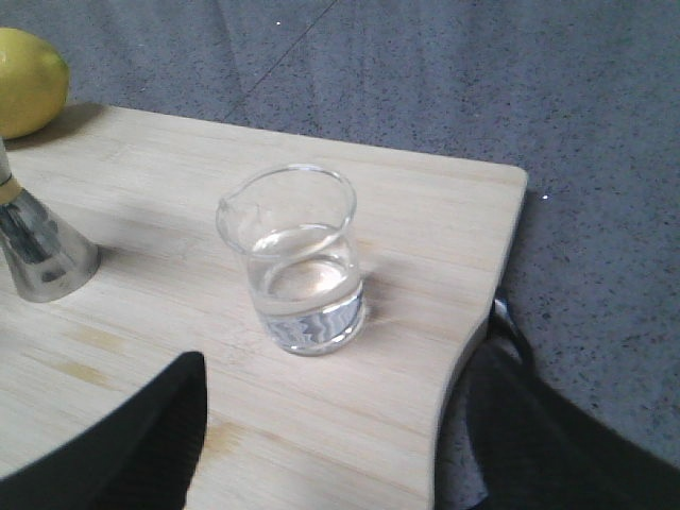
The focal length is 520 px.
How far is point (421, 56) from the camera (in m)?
0.418
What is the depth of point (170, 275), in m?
0.243
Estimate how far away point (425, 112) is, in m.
0.359
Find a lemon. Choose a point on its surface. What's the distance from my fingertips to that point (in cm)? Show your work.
Where the fingertips would meet: at (347, 385), depth ≈ 11.7 cm
Lemon: at (34, 71), depth ≈ 32.5 cm
Forward = object depth − fingertip depth = 32.5 − 11.7 = 20.8 cm
Right of the fingertips ≈ -19.2 cm
Down from the fingertips ≈ -13.8 cm
Straight-line distance = √(forward² + right² + down²) = √(20.8² + (-19.2)² + (-13.8)²) = 31.5 cm
